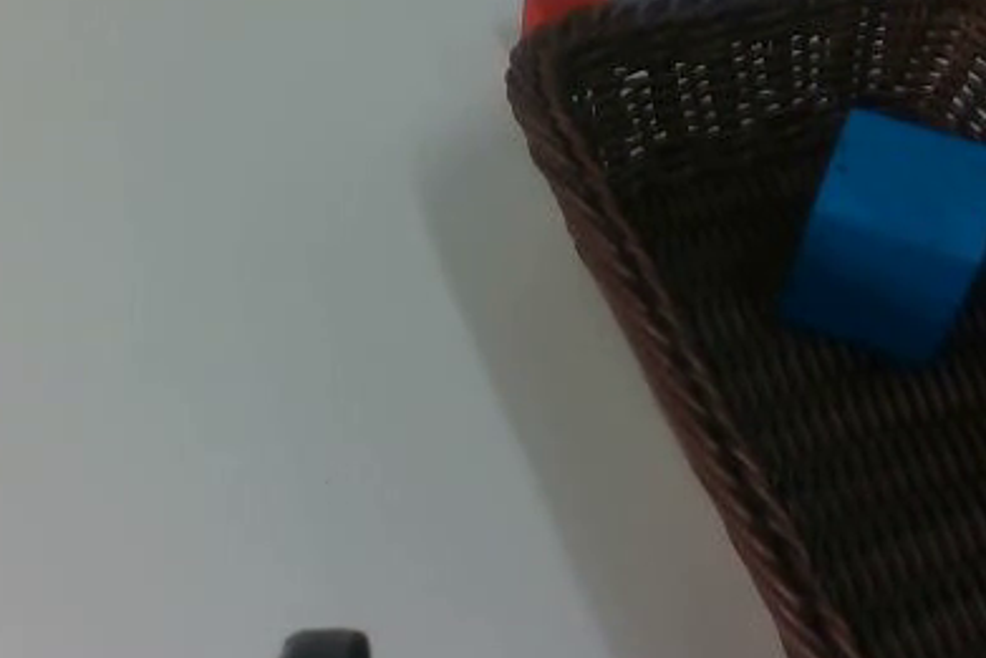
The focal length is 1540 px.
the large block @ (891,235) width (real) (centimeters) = 5
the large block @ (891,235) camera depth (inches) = 18
